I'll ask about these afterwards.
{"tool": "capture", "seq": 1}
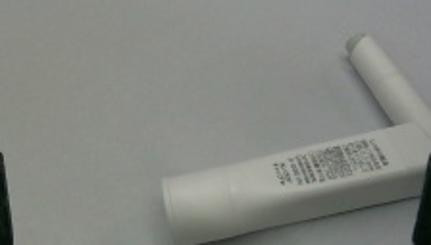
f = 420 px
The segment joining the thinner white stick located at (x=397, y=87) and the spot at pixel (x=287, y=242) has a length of 76 millimeters.
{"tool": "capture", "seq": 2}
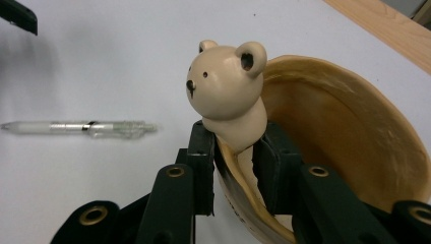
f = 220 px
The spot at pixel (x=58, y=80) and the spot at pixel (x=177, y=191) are 250 millimeters apart.
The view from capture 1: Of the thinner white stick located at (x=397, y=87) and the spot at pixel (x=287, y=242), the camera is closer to the spot at pixel (x=287, y=242).
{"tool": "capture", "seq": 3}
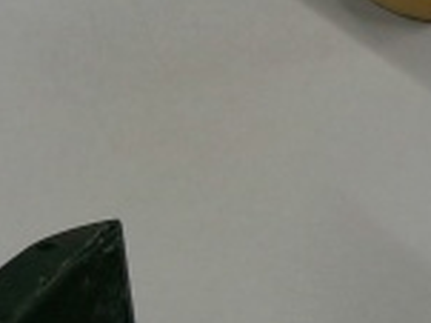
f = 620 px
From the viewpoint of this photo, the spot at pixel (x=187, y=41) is 232 millimeters away.
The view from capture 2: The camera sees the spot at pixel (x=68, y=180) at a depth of 183 millimeters.
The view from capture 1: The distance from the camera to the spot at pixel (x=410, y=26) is 207 millimeters.
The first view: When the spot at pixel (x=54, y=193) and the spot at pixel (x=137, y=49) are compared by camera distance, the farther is the spot at pixel (x=137, y=49).
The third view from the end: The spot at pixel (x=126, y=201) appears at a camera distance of 160 millimeters.
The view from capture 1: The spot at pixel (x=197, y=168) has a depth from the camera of 167 millimeters.
